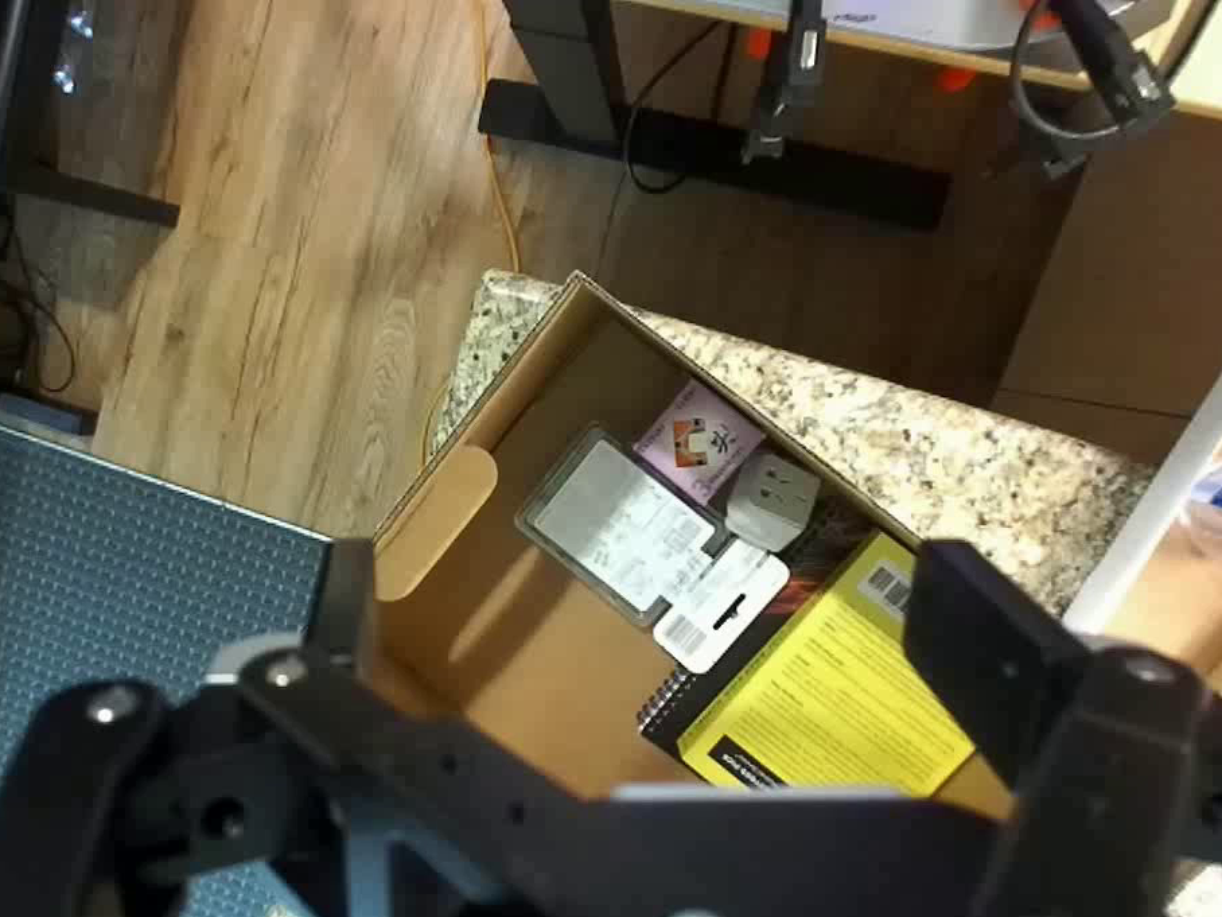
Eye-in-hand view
Picture-wise, is the yellow packet at [829, 682] up or down from the white plug adapter?
down

On screen, must the pink packet at [697, 436] move down or up to reach the yellow packet at [829, 682]?
down

Is the pink packet at [697, 436] narrow enough to fit between fingers that open to 2.5 cm? Reply YES or NO.
NO

